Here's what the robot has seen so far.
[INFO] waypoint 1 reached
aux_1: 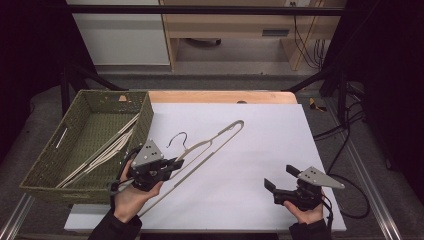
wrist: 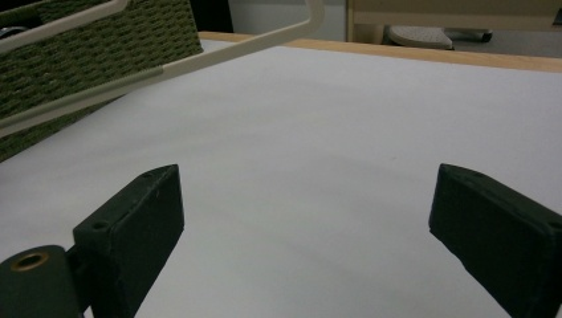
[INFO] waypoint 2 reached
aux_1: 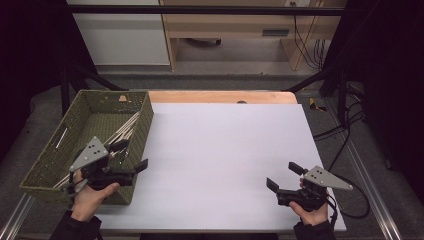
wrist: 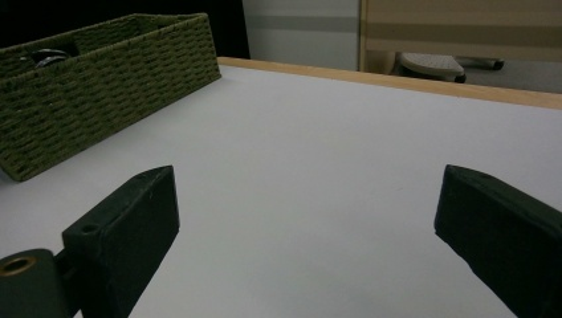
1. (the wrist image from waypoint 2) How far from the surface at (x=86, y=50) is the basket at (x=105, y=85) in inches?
10.6 inches
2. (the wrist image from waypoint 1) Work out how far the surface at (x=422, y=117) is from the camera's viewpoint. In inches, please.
12.0 inches
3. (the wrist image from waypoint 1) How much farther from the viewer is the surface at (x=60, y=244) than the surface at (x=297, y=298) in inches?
2.4 inches
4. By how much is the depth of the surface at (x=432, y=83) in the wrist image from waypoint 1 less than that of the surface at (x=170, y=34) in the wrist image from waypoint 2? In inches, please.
4.9 inches
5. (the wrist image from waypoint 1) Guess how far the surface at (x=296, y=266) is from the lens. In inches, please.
7.8 inches
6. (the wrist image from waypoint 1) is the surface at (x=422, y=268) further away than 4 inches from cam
yes
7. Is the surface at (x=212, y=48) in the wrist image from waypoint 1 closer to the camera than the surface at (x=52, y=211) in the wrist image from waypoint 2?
no
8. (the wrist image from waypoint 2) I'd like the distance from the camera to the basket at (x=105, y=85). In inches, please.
16.5 inches
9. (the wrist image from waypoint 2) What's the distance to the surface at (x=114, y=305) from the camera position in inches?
2.5 inches
